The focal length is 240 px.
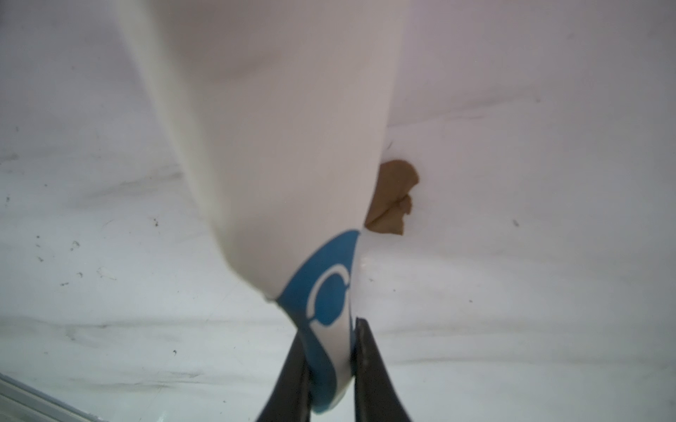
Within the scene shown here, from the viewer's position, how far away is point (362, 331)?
3.04 inches

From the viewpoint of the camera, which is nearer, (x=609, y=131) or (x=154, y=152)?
(x=609, y=131)

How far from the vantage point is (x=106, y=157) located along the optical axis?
124 mm

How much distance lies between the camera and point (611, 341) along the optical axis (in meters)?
0.115

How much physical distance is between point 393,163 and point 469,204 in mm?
37

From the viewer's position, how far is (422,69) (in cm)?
8.9

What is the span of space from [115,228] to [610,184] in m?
0.242

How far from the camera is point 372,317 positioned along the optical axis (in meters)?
0.132

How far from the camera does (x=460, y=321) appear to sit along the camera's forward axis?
124mm

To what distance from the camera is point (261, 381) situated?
16.6 cm

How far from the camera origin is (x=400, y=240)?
11.4 cm

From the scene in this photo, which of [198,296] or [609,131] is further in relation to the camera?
[198,296]

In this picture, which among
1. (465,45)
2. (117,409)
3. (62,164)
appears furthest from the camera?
(117,409)

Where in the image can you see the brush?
(277, 146)

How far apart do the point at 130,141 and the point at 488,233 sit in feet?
0.580

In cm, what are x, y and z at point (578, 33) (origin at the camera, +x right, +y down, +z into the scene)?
(8.3, -5.3, 7.9)

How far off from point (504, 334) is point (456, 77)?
0.121 meters

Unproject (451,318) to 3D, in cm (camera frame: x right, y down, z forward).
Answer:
(6.4, 5.7, 12.4)
